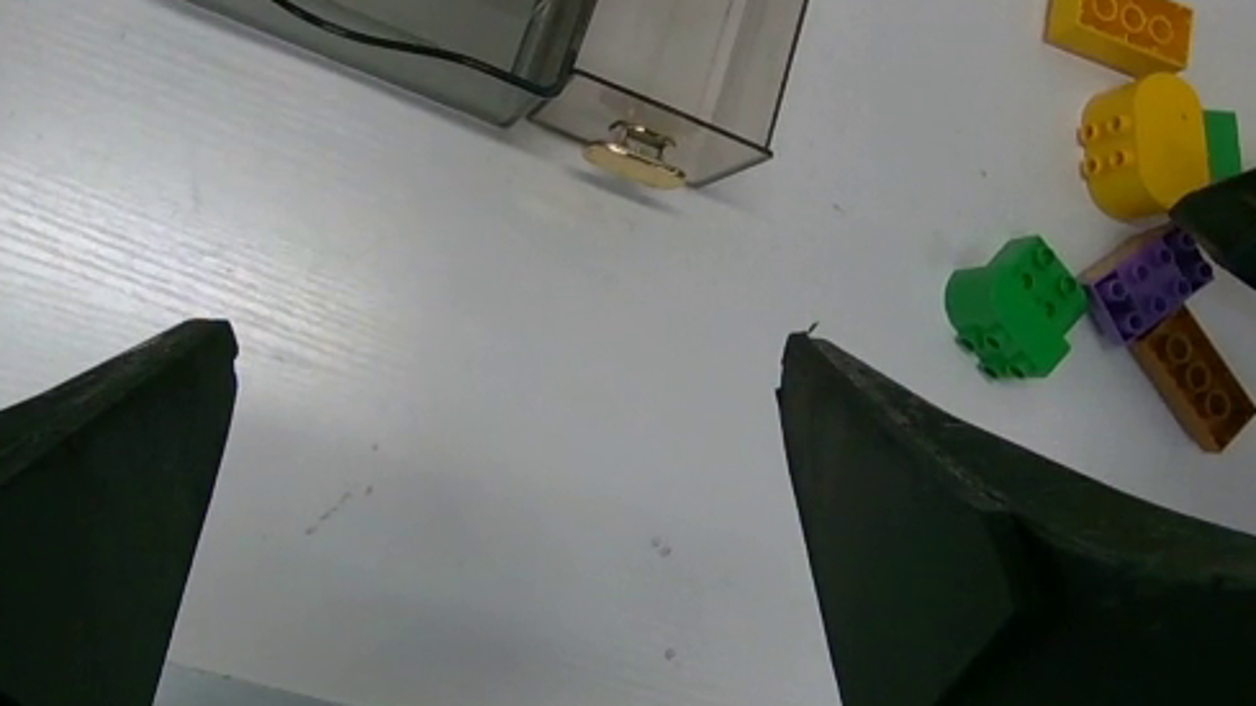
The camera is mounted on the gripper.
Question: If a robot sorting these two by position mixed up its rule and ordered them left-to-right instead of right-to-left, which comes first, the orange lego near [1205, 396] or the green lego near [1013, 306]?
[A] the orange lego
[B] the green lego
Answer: [B]

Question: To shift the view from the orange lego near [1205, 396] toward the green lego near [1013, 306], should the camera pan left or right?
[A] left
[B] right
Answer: [A]

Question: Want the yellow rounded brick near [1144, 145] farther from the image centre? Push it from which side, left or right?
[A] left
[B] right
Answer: [A]

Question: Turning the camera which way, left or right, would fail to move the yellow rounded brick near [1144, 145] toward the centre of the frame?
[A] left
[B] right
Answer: [A]

